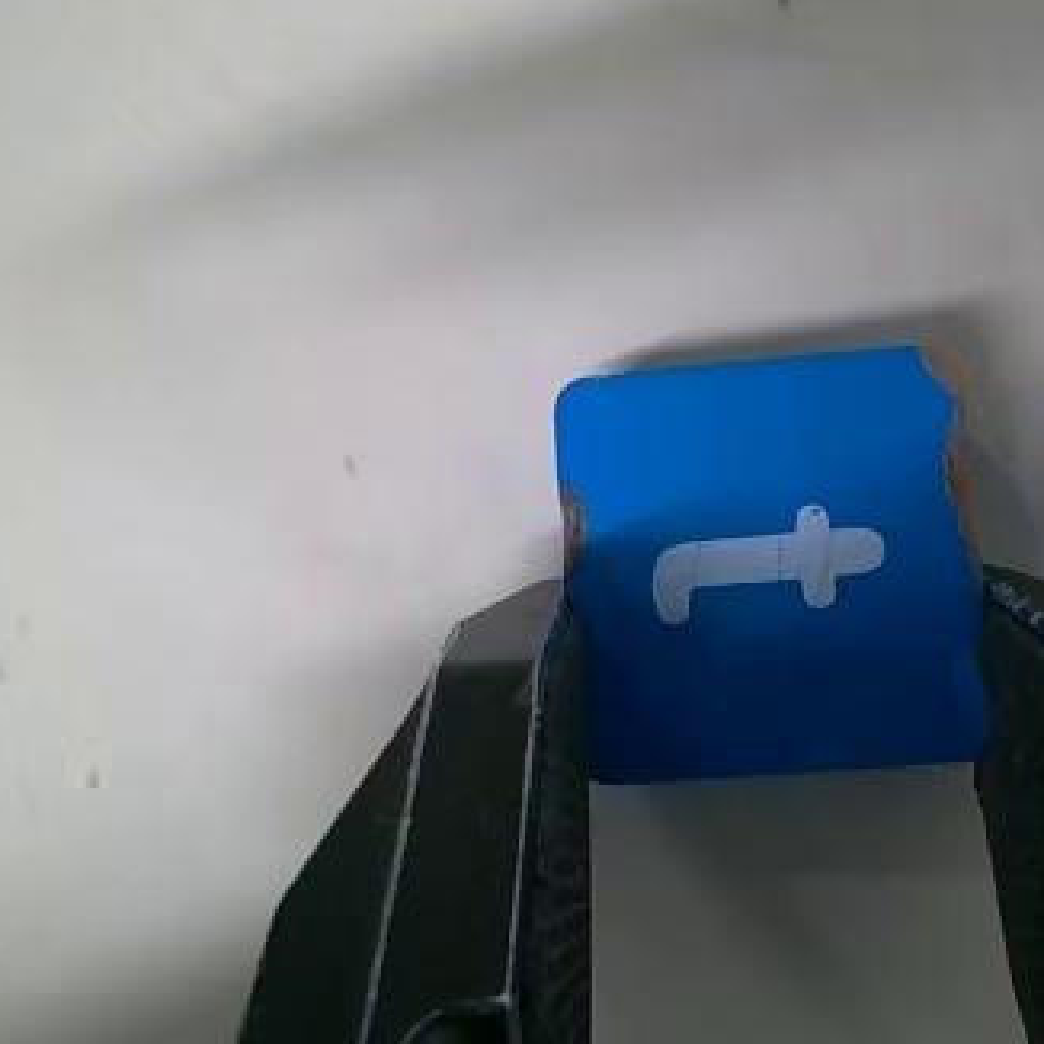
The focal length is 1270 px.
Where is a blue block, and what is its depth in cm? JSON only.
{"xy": [773, 562], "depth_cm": 9.1}
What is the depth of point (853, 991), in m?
0.097
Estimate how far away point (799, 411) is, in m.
0.093
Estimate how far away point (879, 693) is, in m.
0.090
